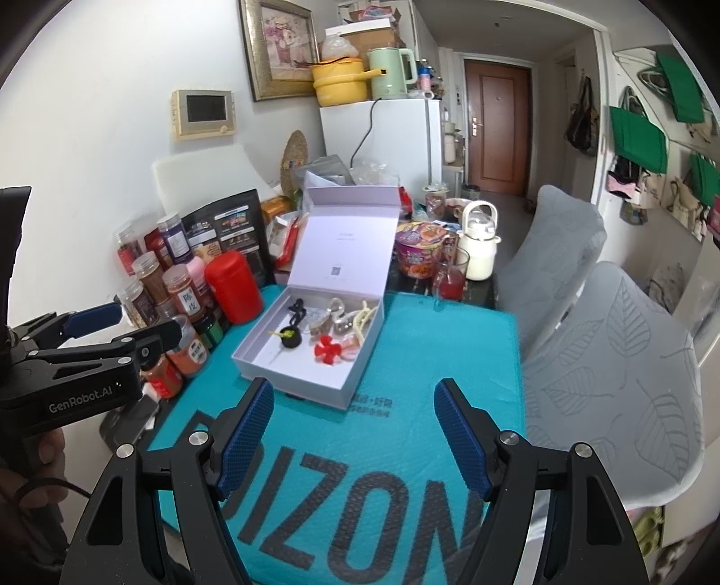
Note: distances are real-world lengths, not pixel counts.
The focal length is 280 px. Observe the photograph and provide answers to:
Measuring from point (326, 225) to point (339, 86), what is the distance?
0.724 m

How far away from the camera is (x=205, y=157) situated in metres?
0.620

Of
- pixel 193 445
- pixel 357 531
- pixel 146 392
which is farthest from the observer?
pixel 146 392

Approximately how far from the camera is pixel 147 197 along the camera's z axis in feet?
1.623

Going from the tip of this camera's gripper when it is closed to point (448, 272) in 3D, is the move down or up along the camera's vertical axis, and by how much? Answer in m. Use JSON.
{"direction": "up", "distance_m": 0.106}

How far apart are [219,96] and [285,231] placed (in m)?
0.492

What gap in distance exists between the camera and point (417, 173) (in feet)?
3.404

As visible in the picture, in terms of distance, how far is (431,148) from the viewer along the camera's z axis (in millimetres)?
949

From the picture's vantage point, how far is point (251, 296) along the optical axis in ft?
1.982

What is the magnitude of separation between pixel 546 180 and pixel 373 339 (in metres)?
3.398

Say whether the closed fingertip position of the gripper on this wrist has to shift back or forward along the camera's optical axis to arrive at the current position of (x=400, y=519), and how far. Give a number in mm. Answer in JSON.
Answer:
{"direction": "forward", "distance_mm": 149}

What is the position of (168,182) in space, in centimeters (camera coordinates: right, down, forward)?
(-47.0, -31.6, 53.5)

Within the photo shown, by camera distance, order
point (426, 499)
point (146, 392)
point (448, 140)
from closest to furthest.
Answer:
point (426, 499)
point (146, 392)
point (448, 140)

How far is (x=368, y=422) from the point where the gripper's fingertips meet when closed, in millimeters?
309

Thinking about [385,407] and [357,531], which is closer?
[357,531]

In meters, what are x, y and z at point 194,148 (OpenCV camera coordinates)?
(-0.443, -0.440, 0.582)

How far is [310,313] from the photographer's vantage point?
0.612 metres

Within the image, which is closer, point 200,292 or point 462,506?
point 462,506

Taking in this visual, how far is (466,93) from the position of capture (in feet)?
8.532

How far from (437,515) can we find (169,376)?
527 millimetres

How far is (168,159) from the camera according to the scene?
515mm

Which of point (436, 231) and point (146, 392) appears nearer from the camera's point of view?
point (146, 392)

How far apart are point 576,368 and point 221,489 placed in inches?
21.98

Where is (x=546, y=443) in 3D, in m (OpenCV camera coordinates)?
(0.356, 0.253, 0.376)

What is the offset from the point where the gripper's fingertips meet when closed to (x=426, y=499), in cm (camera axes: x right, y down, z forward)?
(9.5, 22.0, 16.7)

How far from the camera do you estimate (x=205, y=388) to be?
0.479m

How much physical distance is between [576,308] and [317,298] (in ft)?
1.816
